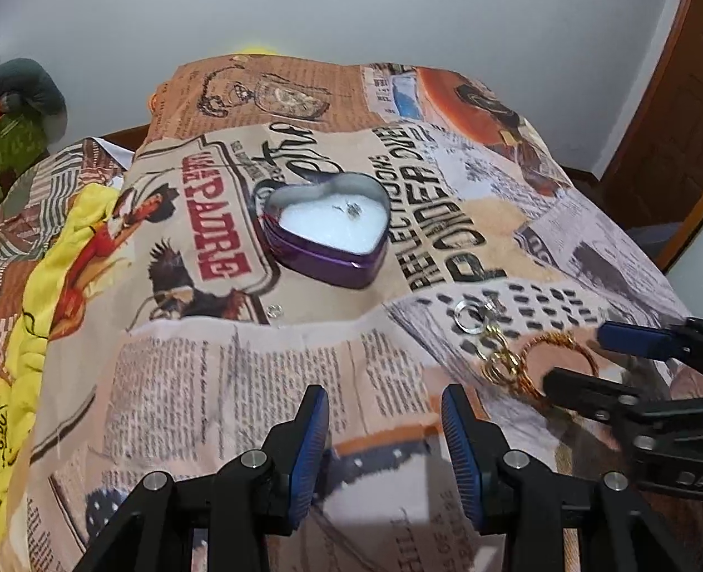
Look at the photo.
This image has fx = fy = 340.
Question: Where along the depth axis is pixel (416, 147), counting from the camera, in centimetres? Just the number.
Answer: 39.6

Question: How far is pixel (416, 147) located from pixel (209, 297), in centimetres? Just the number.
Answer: 30.7

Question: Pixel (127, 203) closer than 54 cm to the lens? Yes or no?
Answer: yes

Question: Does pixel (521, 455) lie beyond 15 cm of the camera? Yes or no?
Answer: no

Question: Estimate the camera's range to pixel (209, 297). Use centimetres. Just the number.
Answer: 21.8

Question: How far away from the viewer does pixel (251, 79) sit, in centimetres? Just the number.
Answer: 50.1

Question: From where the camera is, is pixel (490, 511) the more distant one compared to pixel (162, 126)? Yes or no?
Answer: no

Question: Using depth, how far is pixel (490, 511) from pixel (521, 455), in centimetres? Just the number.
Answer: 1.9

